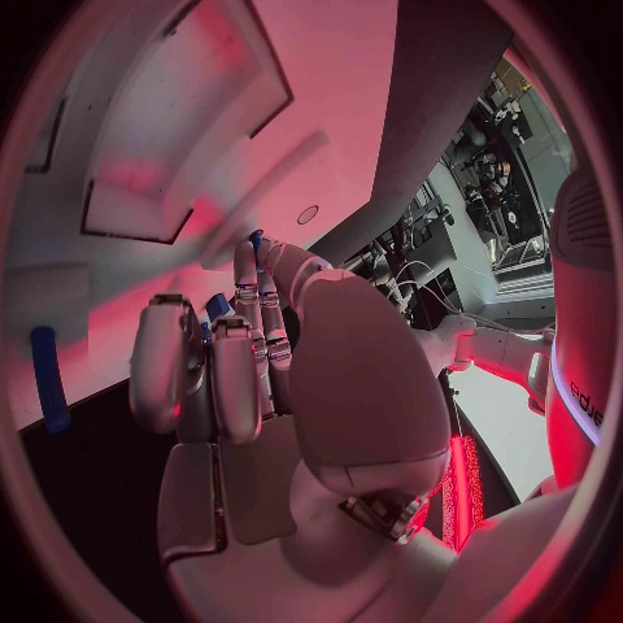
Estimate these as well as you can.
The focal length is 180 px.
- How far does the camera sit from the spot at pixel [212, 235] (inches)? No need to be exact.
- Roughly 4 in.
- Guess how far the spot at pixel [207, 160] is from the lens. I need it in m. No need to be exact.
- Roughly 0.04 m.
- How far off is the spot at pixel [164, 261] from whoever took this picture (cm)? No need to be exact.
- Roughly 8 cm.
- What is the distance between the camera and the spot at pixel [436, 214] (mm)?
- Roughly 1133 mm.
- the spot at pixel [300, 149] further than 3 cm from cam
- Yes.
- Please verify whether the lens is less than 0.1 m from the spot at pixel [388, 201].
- No.
